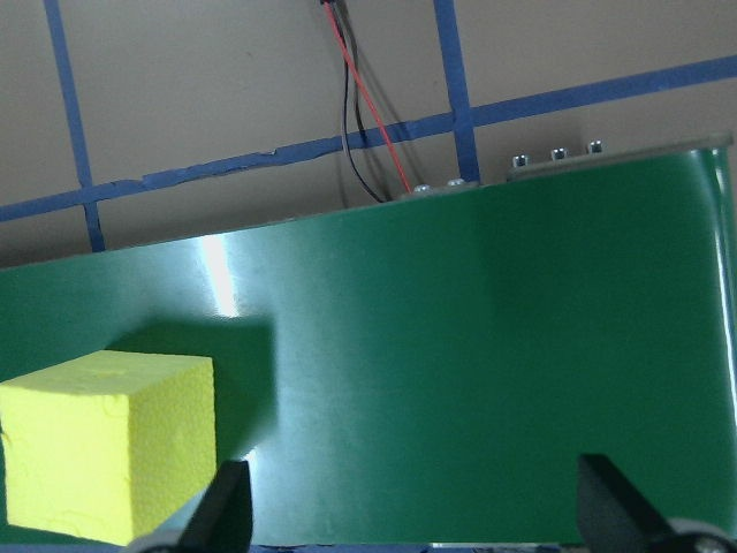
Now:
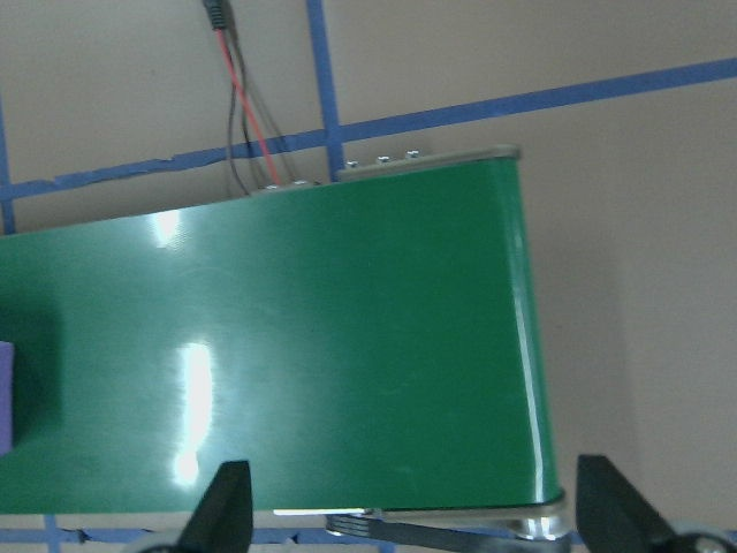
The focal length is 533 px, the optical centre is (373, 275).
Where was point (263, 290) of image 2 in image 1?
[417, 306]
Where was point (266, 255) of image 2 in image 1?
[421, 266]
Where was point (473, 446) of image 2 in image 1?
[674, 477]
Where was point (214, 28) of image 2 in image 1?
[321, 1]
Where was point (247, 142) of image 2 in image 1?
[360, 130]
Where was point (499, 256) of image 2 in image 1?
[708, 262]
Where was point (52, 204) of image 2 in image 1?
[142, 206]
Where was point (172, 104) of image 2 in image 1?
[272, 90]
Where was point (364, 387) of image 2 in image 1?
[541, 413]
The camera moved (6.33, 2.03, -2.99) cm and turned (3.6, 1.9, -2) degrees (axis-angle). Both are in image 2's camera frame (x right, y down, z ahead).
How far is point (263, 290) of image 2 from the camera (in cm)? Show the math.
Match in image 1: (417, 306)
Lens distortion: small
Without the rotation = (417, 306) rotated by (-3.6, -1.9, 2) degrees = (398, 341)
Shift in x = 398 − 263 = 135 px
Pixels from centre = 398 − 373 = 25 px
Depth = (focal length × move right − pixels from centre × move ahead) ÷ shift = (533 × 6.33 − 25 × (-2.99)) ÷ 135 = (3373.89 − (-74.75)) ÷ 135 = 3448.64 ÷ 135 = 25.5 cm
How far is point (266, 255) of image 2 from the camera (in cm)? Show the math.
Match in image 1: (421, 266)
Lens distortion: small
Without the rotation = (421, 266) rotated by (-3.6, -1.9, 2) degrees = (403, 301)
Shift in x = 403 − 266 = 137 px
Pixels from centre = 403 − 373 = 30 px
Depth = (focal length × move right − pixels from centre × move ahead) ÷ shift = (533 × 6.33 − 30 × (-2.99)) ÷ 137 = (3373.89 − (-89.7)) ÷ 137 = 3463.59 ÷ 137 = 25.3 cm
